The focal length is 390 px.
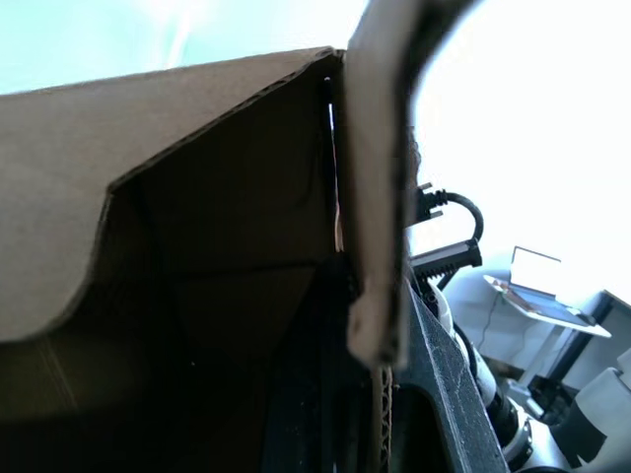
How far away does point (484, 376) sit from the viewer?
0.949ft

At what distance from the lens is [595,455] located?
289 millimetres

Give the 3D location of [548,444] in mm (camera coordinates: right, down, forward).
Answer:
(186, 168, 309)

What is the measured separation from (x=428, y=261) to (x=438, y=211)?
4.1cm

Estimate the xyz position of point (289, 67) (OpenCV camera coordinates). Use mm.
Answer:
(-4, -27, 62)

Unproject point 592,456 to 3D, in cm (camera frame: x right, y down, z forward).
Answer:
(20.9, 16.7, 29.2)

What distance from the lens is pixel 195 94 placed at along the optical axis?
60mm

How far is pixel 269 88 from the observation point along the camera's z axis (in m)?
0.059

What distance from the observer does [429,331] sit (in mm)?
71

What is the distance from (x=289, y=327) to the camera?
7.2cm

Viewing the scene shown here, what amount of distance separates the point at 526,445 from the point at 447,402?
0.307 metres

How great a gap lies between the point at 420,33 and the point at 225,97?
1.16 inches

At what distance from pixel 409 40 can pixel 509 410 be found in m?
0.318

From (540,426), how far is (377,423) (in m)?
0.338

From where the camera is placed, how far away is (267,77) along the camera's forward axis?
2.36 inches

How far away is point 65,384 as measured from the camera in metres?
0.116

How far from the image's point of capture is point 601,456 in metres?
0.285
